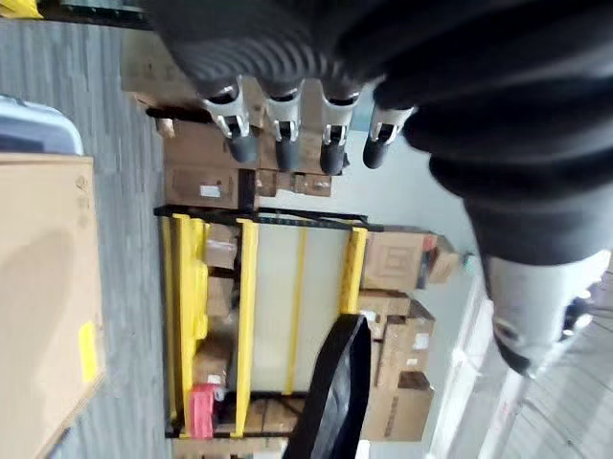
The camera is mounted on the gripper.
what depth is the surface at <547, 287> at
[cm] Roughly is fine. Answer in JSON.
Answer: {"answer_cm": 10}
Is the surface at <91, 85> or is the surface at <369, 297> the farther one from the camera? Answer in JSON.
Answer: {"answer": "surface at <369, 297>"}
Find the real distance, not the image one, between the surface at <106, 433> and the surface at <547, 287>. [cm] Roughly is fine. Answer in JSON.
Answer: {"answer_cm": 174}
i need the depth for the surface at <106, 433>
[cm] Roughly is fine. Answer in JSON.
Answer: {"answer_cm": 130}
